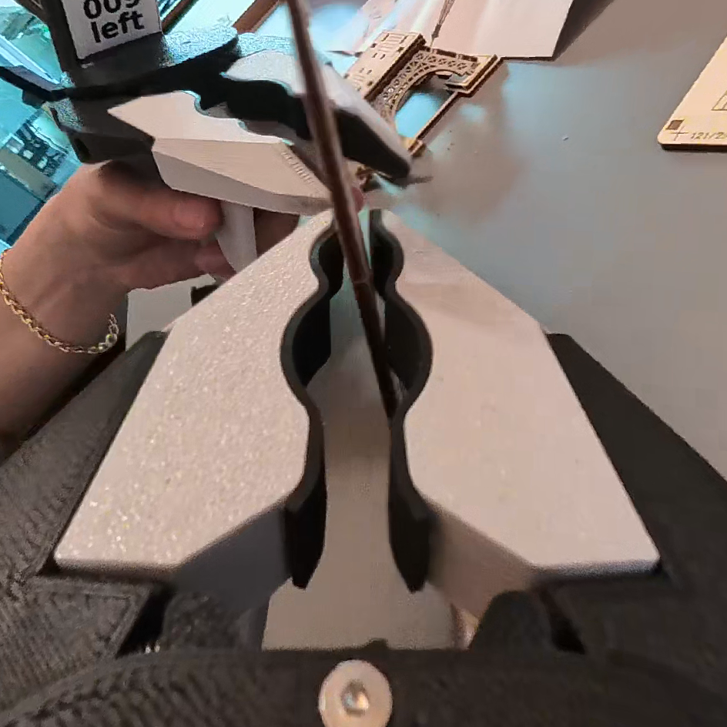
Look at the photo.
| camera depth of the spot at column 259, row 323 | 0.096 m |
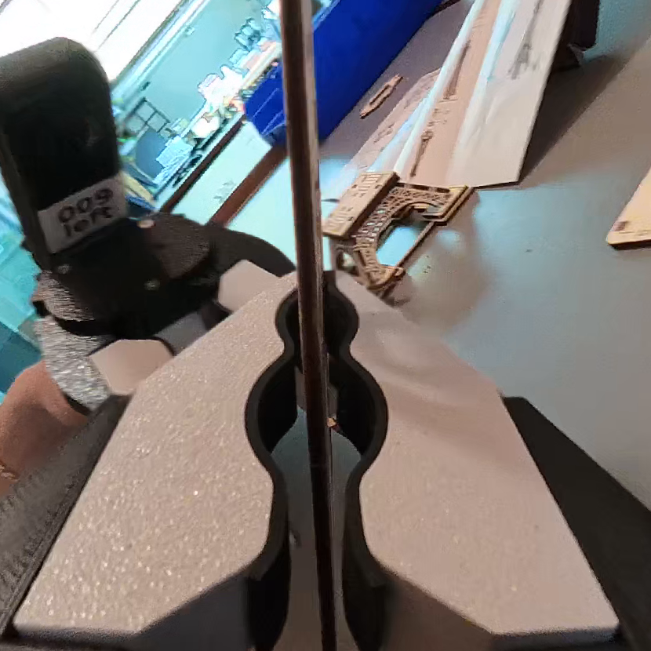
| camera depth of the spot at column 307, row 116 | 0.091 m |
